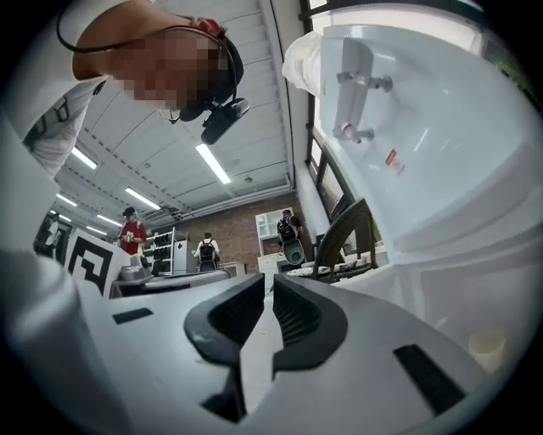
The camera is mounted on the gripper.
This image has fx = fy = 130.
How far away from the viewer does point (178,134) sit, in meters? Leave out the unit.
1.678
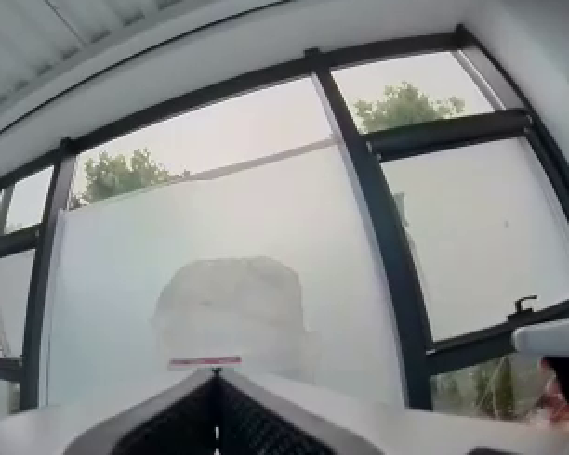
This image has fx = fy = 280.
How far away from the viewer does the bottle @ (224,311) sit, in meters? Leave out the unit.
0.399
